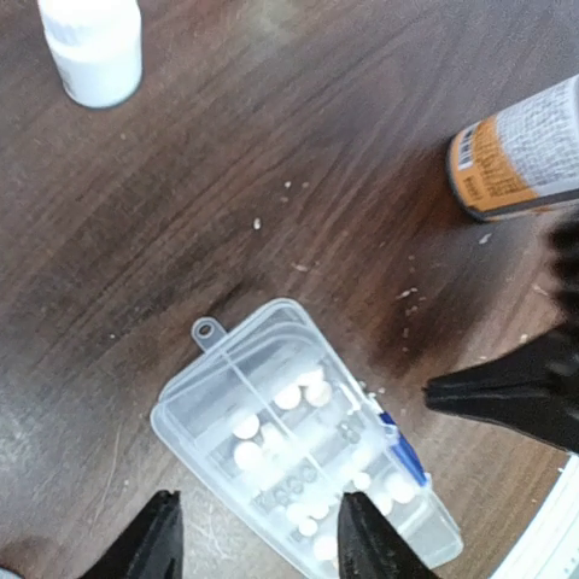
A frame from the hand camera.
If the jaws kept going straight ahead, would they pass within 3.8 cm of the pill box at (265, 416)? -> Yes
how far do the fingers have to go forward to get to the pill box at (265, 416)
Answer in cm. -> 6.2 cm
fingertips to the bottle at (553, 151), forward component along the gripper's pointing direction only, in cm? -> 7.0 cm
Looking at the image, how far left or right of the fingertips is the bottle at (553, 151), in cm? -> Right: 11.0 cm
